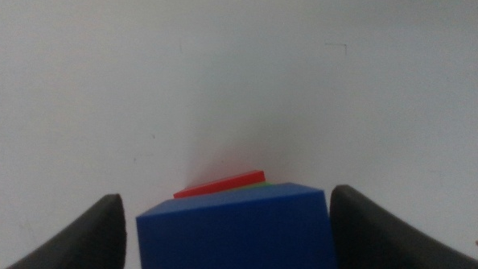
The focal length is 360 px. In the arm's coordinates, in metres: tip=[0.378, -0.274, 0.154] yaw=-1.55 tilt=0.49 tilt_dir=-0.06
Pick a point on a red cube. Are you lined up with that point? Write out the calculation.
Red cube: pixel (220, 184)
Going straight down, the gripper lands at: (232, 219)
Gap right in the picture ~ 0.000 m
Gap up in the picture ~ 0.007 m
Picture right, in the arm's axes = (cos(yaw), sin(yaw)) = (cos(-1.55), sin(-1.55)) = (0.021, -1.000)
Picture up, in the arm's axes = (-sin(yaw), cos(yaw)) = (1.000, 0.021)
Move = gap right * picture right + gap up * picture up = 0.000 * (0.021, -1.000) + 0.007 * (1.000, 0.021) = (0.007, 0.000) m
Target = tip + move = (0.378, -0.274) + (0.007, 0.000) = (0.385, -0.274) m
Length of the move = sqrt(0.007**2 + 0.000**2) = 0.007 m
Lined up (within 0.02 m)? 0.007 < 0.02, so yes
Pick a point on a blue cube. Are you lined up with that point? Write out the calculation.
Blue cube: pixel (232, 229)
Going straight down, the gripper lands at: (232, 219)
Gap right in the picture ~ -0.002 m
Gap up in the picture ~ 0.000 m
Picture right, in the arm's axes = (cos(yaw), sin(yaw)) = (cos(-1.55), sin(-1.55)) = (0.021, -1.000)
Picture up, in the arm's axes = (-sin(yaw), cos(yaw)) = (1.000, 0.021)
Move = gap right * picture right + gap up * picture up = -0.002 * (0.021, -1.000) + 0.000 * (1.000, 0.021) = (0.000, 0.002) m
Target = tip + move = (0.378, -0.274) + (0.000, 0.002) = (0.378, -0.272) m
Length of the move = sqrt(0.000**2 + 0.002**2) = 0.002 m
Lined up (within 0.02 m)? 0.002 < 0.02, so yes
